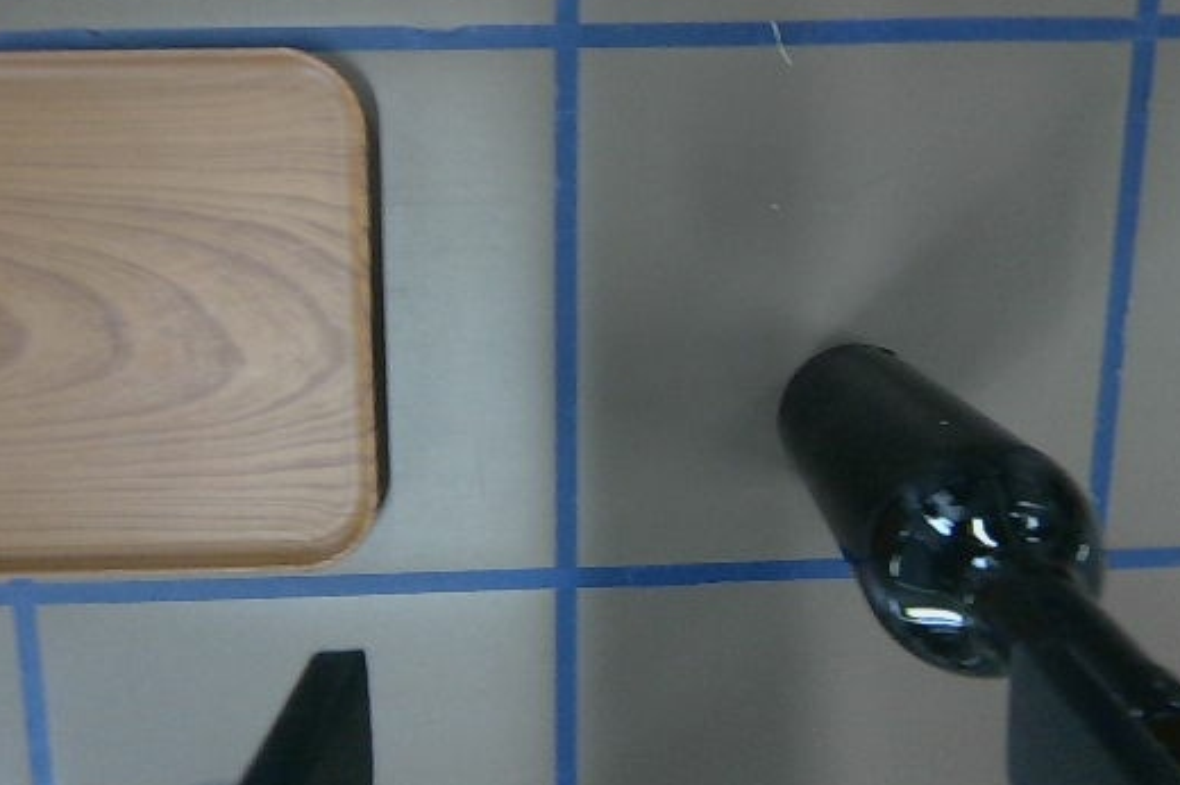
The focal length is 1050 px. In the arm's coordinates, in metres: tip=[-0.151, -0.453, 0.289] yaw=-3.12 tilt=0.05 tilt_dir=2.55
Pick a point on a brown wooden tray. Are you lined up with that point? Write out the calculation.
Brown wooden tray: pixel (123, 377)
Going straight down, the gripper lands at: (604, 330)
Error right in the image ≈ -0.206 m
Error up in the image ≈ -0.015 m
Image right, in the arm's axes = (cos(yaw), sin(yaw)) = (cos(-3.12), sin(-3.12)) = (-1.000, -0.022)
Image up, in the arm's axes = (-sin(yaw), cos(yaw)) = (0.022, -1.000)
Move = error right × image right + error up × image up = -0.206 × (-1.000, -0.022) + (-0.015) × (0.022, -1.000) = (0.206, 0.020) m
New position = tip + move = (-0.151, -0.453) + (0.206, 0.020) = (0.055, -0.433) m
Distance to move = √(0.206² + 0.020²) = 0.207 m
Lined up (within 0.02 m)? 0.207 ≥ 0.02, so no
